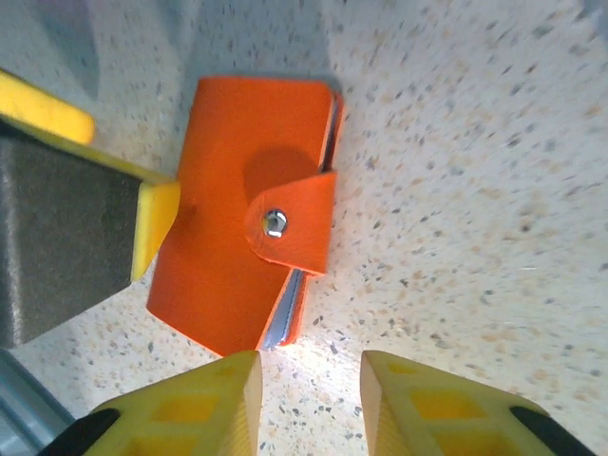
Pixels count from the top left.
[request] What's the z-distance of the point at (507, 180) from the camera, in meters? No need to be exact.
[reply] 0.11 meters
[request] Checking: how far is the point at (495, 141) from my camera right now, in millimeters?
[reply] 117 millimeters
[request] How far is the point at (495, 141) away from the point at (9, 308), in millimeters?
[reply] 146 millimeters
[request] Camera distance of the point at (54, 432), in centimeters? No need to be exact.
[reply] 21 centimeters
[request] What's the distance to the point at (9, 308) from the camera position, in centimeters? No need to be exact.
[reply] 9 centimeters
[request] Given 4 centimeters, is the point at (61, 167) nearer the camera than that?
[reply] nope
